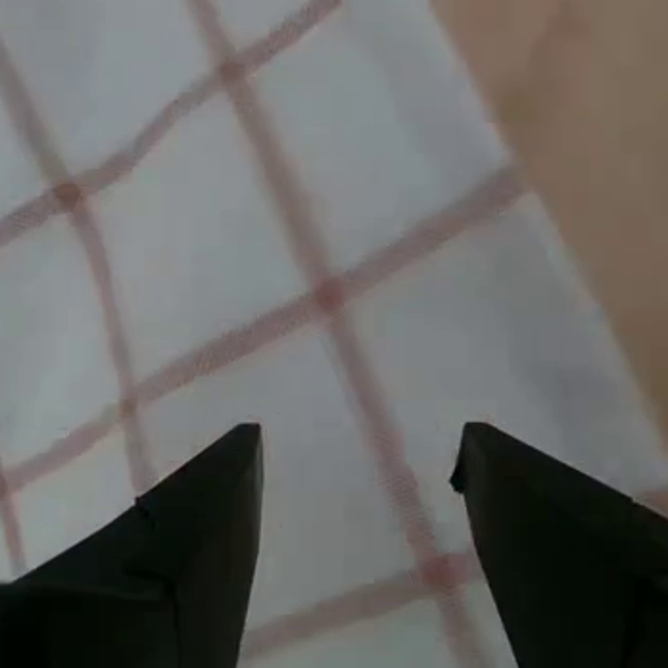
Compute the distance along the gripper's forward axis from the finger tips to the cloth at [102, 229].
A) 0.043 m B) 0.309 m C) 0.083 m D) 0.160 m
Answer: C) 0.083 m
